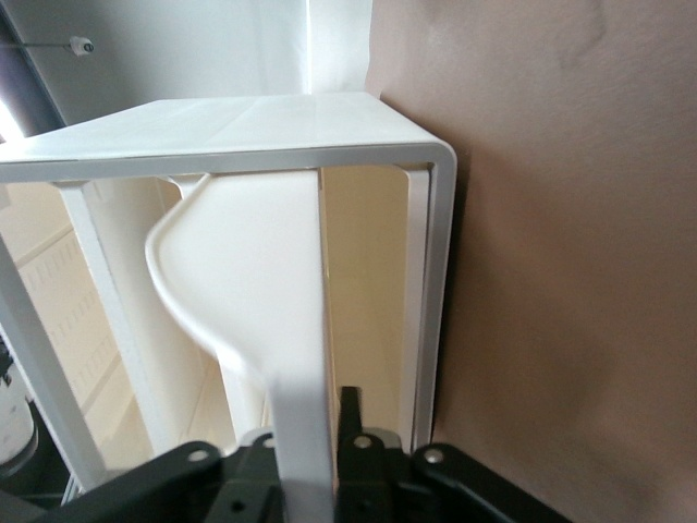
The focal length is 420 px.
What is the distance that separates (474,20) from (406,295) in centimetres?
16.8

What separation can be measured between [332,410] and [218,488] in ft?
0.116

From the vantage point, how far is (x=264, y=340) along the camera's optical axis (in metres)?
0.105

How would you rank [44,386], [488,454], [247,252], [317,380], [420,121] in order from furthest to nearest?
[420,121] → [44,386] → [488,454] → [247,252] → [317,380]

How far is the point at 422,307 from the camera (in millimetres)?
290

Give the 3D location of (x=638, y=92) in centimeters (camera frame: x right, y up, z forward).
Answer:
(7.9, 4.8, 11.5)

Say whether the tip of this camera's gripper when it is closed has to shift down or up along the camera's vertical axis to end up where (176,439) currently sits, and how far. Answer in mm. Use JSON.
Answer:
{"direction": "down", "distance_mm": 84}

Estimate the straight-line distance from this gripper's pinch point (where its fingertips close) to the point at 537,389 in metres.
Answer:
0.088

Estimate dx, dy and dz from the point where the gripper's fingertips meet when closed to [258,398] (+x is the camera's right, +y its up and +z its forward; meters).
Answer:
(-0.062, -0.040, 0.162)

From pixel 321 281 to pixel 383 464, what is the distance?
55 millimetres

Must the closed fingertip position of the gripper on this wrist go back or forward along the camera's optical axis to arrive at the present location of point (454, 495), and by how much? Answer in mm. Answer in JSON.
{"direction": "back", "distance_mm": 66}

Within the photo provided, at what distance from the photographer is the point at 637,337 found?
118mm

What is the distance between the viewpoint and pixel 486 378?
0.748 feet

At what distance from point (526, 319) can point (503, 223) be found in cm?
4.7

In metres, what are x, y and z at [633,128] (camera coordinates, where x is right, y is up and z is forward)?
(0.079, 0.039, 0.117)

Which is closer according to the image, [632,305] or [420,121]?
[632,305]

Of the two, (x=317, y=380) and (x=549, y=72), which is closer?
(x=317, y=380)

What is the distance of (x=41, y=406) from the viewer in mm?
285

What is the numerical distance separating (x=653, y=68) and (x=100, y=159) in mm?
244

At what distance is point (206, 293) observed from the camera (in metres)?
0.127

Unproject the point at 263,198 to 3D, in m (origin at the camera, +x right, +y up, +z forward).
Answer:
(-0.043, 0.033, 0.204)

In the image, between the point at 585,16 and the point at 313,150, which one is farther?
the point at 313,150

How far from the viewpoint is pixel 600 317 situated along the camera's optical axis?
0.134 meters

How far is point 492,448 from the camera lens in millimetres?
222

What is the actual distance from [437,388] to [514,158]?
0.199 meters

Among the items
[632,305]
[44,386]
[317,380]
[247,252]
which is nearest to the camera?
[317,380]

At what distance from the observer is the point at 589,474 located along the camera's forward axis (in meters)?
0.141
